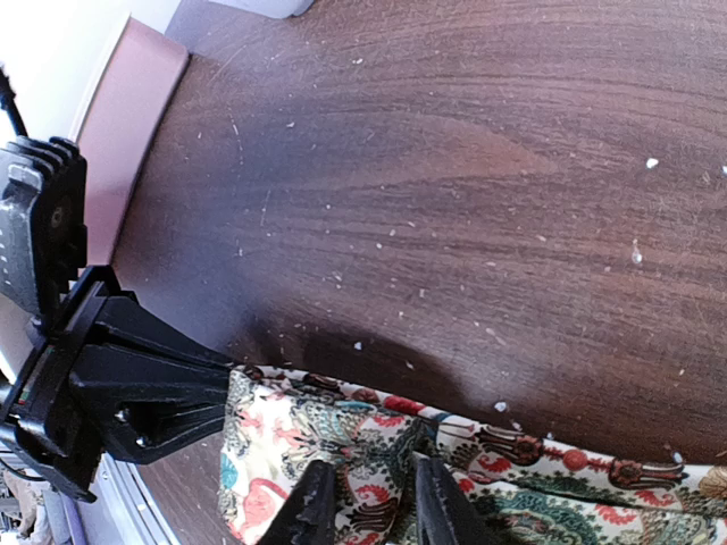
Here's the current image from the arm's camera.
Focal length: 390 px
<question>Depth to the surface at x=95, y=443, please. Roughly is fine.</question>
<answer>Around 0.13 m</answer>
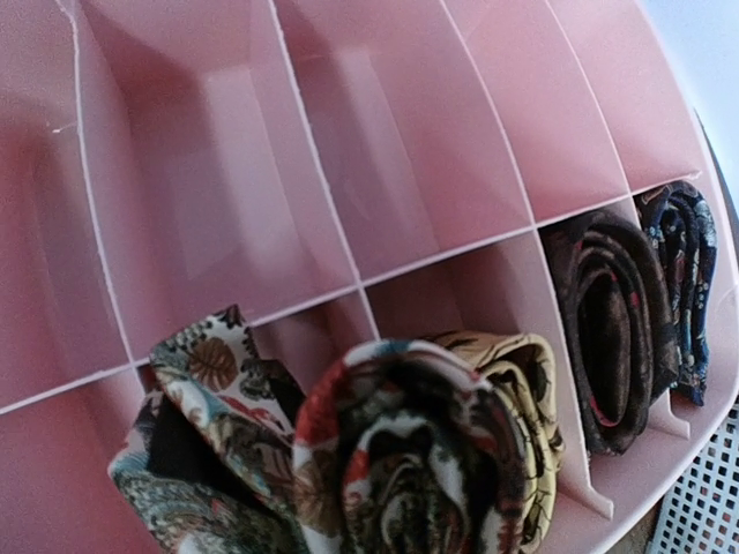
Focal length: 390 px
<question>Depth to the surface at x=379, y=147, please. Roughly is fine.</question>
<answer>Around 0.17 m</answer>
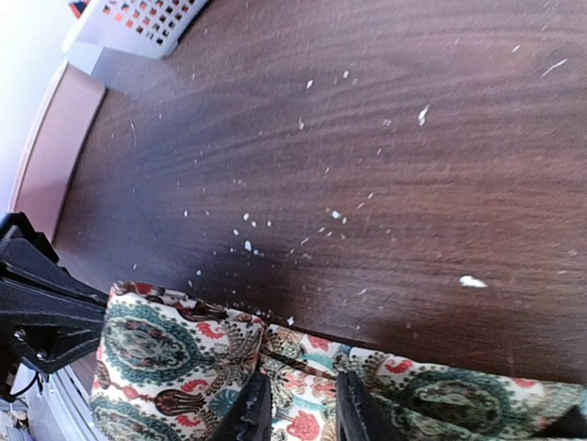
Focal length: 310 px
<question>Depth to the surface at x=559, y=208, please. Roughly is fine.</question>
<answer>Around 0.08 m</answer>
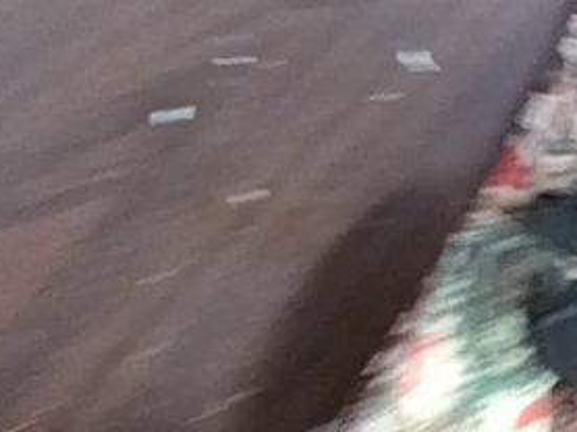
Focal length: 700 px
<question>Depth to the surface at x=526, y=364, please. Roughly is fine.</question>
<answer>Around 0.12 m</answer>
